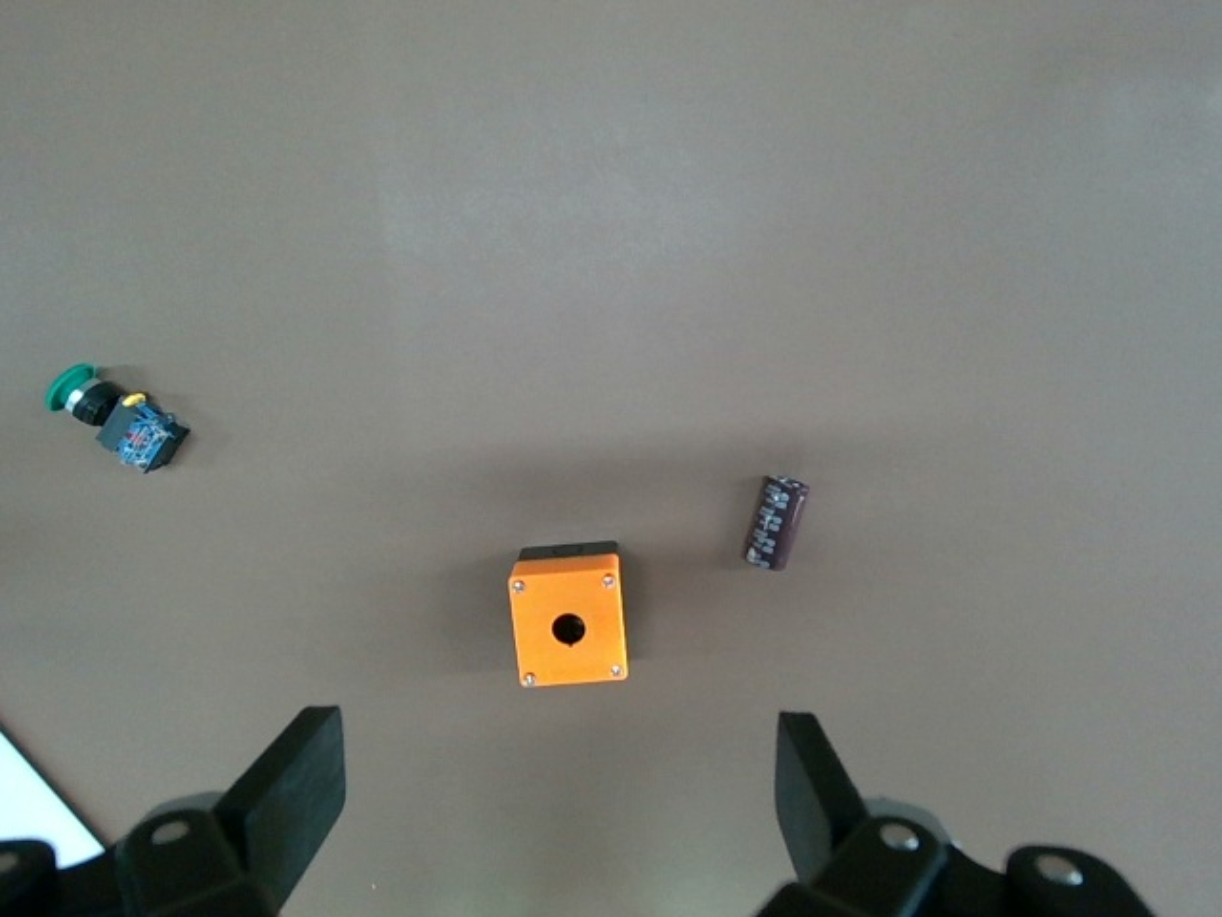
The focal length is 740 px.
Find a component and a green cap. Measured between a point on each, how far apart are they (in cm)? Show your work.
Component: pixel (566, 600), depth ≈ 48.0 cm
Green cap: pixel (73, 377), depth ≈ 48.3 cm
Gap in the image plane ≈ 35.7 cm
Depth gap = 48.3 - 48.0 = 0.3 cm
Distance = √(gap in the image plane² + depth gap²) = √(35.7² + 0.3²) = 35.7 cm
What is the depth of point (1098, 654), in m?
0.555
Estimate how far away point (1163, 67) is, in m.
0.472
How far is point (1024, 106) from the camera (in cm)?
47.7
